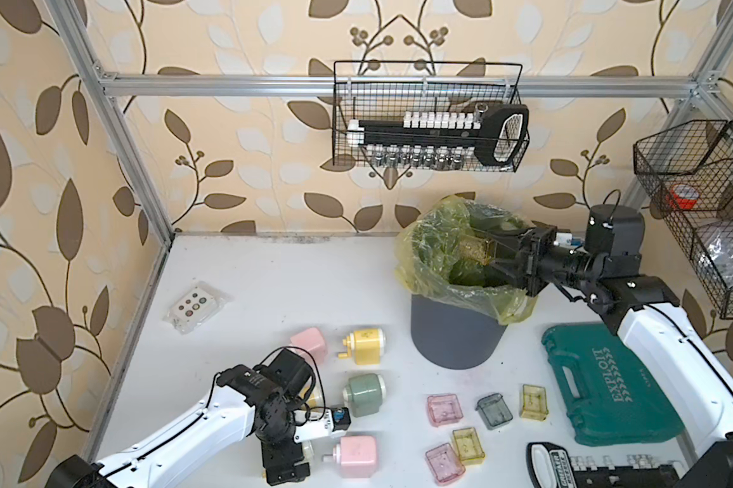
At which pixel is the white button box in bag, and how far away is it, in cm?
(198, 302), 105.1 cm
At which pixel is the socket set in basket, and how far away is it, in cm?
(498, 135), 85.0 cm
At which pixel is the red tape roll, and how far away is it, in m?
(682, 197), 0.819 m
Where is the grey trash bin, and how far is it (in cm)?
(447, 337), 100.9 cm
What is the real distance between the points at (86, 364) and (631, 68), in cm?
123.0
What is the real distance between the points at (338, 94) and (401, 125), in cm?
17.9
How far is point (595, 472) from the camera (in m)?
0.845
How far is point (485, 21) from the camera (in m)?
0.848
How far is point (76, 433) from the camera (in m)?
0.903
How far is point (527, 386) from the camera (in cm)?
92.9
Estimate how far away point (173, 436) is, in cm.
50.1
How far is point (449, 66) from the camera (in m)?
0.918
